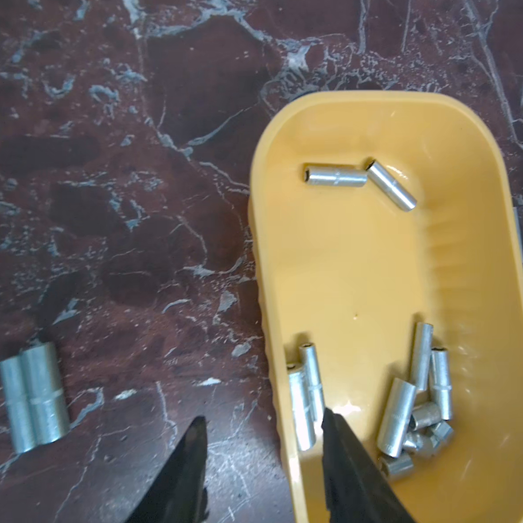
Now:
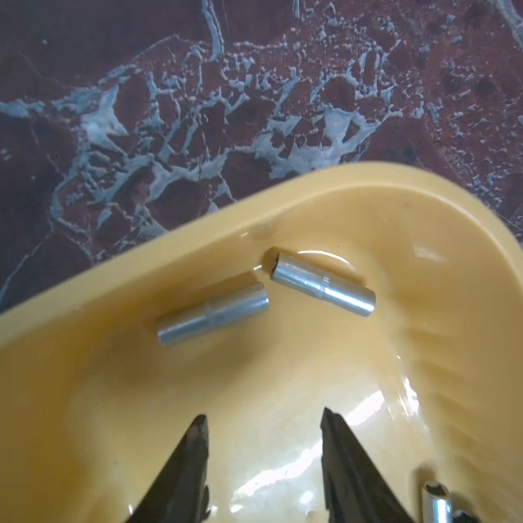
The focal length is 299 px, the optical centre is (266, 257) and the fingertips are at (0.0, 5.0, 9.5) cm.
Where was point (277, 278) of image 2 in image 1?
[369, 172]
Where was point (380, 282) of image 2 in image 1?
[419, 198]
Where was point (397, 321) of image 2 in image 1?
[424, 222]
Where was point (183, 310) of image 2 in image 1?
[324, 165]
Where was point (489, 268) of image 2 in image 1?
[487, 172]
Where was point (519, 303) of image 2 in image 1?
[500, 197]
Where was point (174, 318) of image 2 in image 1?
[319, 168]
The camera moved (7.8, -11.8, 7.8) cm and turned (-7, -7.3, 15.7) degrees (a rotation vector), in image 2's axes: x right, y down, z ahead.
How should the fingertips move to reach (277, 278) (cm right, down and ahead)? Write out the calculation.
Match in image 1: (369, 172)
Lens distortion: small
Without the rotation = (369, 172) rotated by (7, 7.3, -15.7) degrees = (384, 92)
Shift in y = 92 − 278 = -186 px
Pixels from centre = 92 − 257 = -165 px
Depth = (focal length × move down − pixels from centre × move ahead) / shift = (299 × (-11.8) − (-165) × 7.8) / (-186) = (-3528.2 − (-1287)) / (-186) = -2241.2 / (-186) = 12.0 cm
Right of the camera = (x − centre x) × depth / focal length = (277 − 266) × 12.0 / 299 = 0.4 cm
Down from the camera = (y − centre y) × depth / focal length = (278 − 257) × 12.0 / 299 = 0.8 cm
From the fingertips = (right, down, depth) − fingertips = (0.4, 0.8, 12.0) − (0.0, 5.0, 9.5) = (0.4, -4.2, 2.5) cm
Is that point where the fingertips would close? no
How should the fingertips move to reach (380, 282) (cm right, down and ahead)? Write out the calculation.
Match in image 1: (419, 198)
Lens distortion: small
Without the rotation = (419, 198) rotated by (7, 7.3, -15.7) degrees = (448, 103)
Shift in y = 103 − 282 = -179 px
Pixels from centre = 103 − 257 = -154 px
Depth = (focal length × move down − pixels from centre × move ahead) / shift = (299 × (-11.8) − (-154) × 7.8) / (-179) = (-3528.2 − (-1201.2)) / (-179) = -2327 / (-179) = 13.0 cm
Right of the camera = (x − centre x) × depth / focal length = (380 − 266) × 13.0 / 299 = 5.0 cm
Down from the camera = (y − centre y) × depth / focal length = (282 − 257) × 13.0 / 299 = 1.1 cm
From the fingertips = (right, down, depth) − fingertips = (5.0, 1.1, 13.0) − (0.0, 5.0, 9.5) = (5.0, -3.9, 3.5) cm
Is that point where the fingertips would close? no
